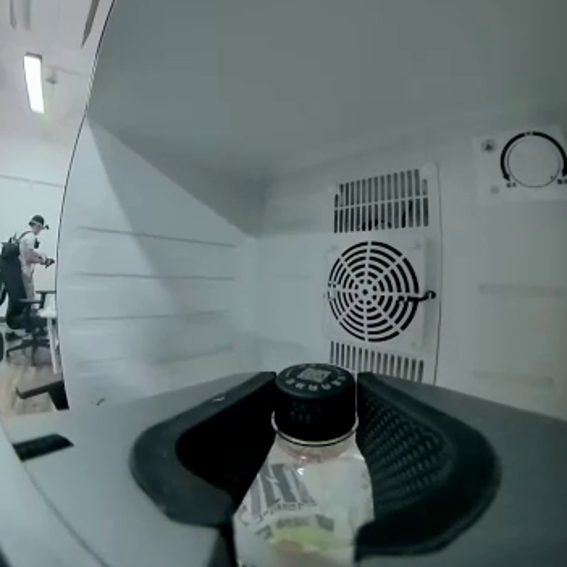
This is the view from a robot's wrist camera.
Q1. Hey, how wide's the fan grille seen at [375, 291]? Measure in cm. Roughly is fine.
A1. roughly 8 cm

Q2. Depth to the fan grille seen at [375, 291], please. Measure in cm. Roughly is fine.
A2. Close to 19 cm.

